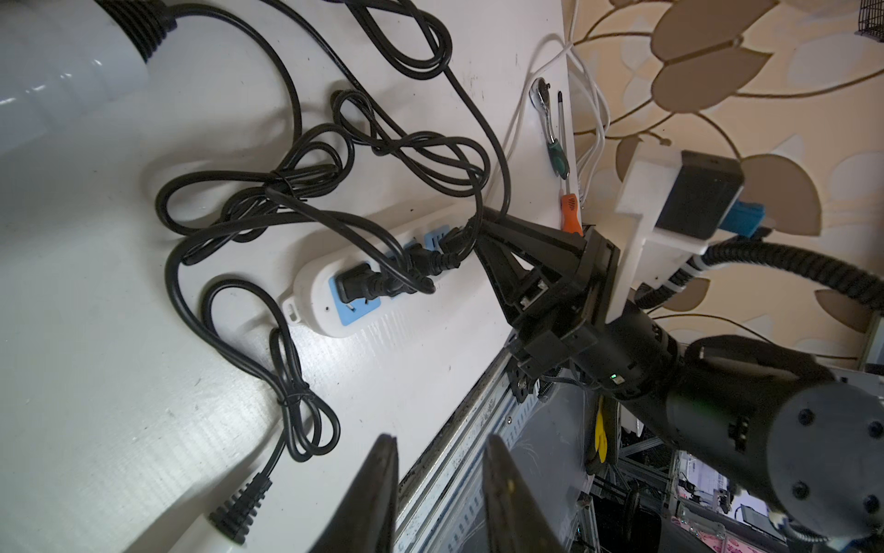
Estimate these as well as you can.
Forward gap along the gripper's pointing direction between gripper tips and the strip at [315, 293]?

Still 10.4 centimeters.

quick check: the strip at [315, 293] left or right of the tool tip

Going by the photo, left.

